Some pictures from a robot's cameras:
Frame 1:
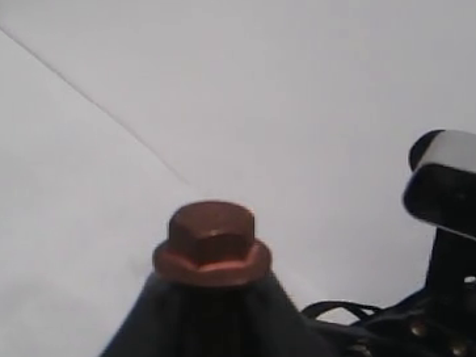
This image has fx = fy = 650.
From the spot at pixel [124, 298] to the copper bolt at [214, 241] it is 48.3 cm.
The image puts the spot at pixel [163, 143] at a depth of 74.9 cm.
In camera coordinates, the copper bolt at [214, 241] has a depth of 10.2 cm.
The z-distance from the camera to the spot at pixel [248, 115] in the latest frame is 70.3 cm.
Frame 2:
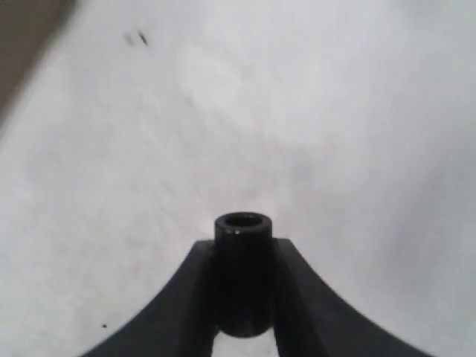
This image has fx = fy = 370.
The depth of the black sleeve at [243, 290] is 10.5 cm.
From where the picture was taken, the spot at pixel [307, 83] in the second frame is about 36.3 cm away.
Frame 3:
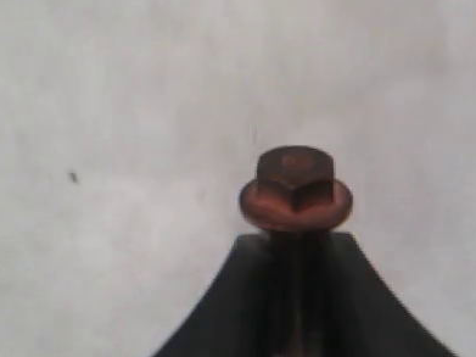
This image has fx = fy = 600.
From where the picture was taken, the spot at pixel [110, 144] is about 23.7 cm away.
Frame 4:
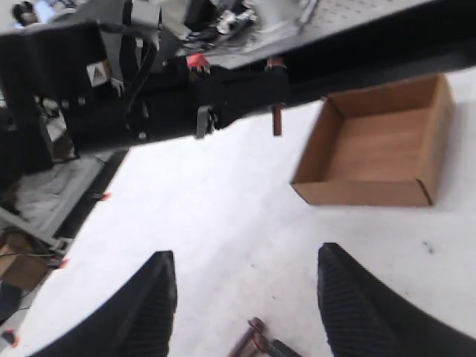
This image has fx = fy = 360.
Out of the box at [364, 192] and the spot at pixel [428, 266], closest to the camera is the spot at pixel [428, 266].
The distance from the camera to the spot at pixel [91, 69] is 27.6 cm.
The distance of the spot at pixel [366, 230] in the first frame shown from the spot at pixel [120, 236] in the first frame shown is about 26.5 cm.
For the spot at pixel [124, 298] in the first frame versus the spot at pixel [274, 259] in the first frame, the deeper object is the spot at pixel [274, 259] in the first frame.
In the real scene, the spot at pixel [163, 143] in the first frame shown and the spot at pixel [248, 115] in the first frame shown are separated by 11.3 cm, point to point.
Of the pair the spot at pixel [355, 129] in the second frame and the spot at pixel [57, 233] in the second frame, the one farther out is the spot at pixel [355, 129] in the second frame.
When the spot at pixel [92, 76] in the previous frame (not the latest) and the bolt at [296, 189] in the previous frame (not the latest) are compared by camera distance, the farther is the spot at pixel [92, 76] in the previous frame (not the latest).
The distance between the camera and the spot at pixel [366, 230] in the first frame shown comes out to 70.8 cm.
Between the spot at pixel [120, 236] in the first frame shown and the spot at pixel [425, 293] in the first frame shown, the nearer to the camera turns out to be the spot at pixel [425, 293] in the first frame shown.
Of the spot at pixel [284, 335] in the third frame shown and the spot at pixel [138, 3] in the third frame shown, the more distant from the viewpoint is the spot at pixel [138, 3] in the third frame shown.
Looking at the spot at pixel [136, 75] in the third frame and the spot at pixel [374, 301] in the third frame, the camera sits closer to the spot at pixel [374, 301] in the third frame.
